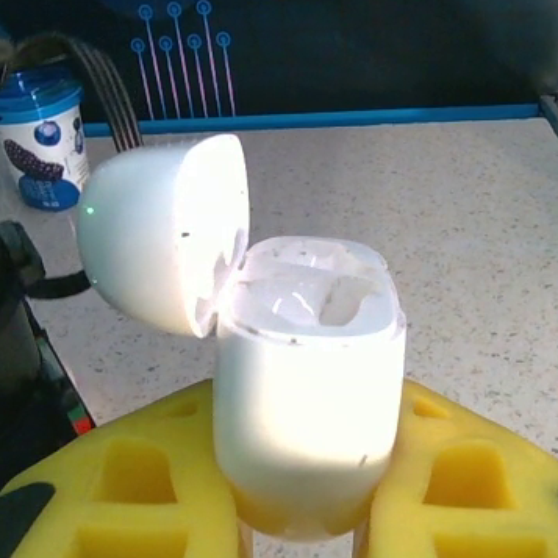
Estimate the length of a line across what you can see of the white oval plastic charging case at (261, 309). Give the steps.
Real span ≈ 4.2 cm
Endpoints: (158, 147), (374, 485)
Span in the image = √((374 - 158)² + (485 - 147)²) = 401 px
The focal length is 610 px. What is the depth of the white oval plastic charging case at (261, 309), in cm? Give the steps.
Depth = focal length × real span / span in the image = 610 × 4.2 / 401 = 6.4 cm
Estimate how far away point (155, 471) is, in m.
0.070
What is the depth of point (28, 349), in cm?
17.1
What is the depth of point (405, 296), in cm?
38.4
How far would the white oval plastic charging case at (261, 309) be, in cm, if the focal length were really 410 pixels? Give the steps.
Depth = focal length × real span / span in the image = 410 × 4.2 / 401 = 4.3 cm
